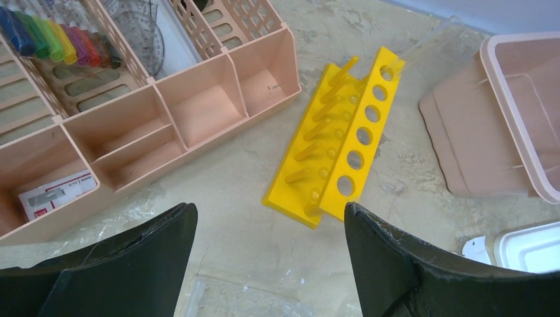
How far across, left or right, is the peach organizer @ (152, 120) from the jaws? 14.2 centimeters left
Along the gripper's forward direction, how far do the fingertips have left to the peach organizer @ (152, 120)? 17.1 centimeters
